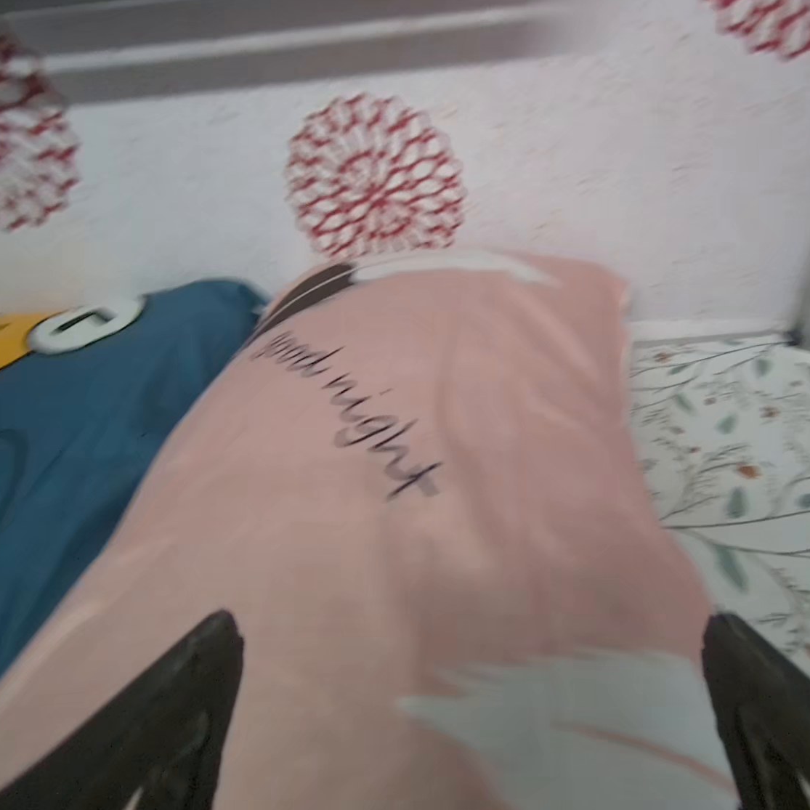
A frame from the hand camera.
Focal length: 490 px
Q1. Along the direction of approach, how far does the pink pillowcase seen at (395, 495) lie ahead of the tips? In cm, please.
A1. Still 11.9cm.

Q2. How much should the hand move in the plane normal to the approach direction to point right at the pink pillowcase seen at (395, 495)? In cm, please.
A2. You'd move 3.9cm to the left and 6.6cm down.

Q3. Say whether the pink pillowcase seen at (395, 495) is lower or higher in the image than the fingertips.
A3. In the image, the pink pillowcase seen at (395, 495) appears higher than the fingertips.

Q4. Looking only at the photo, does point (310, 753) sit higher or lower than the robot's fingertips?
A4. Point (310, 753) is lower in the photo.

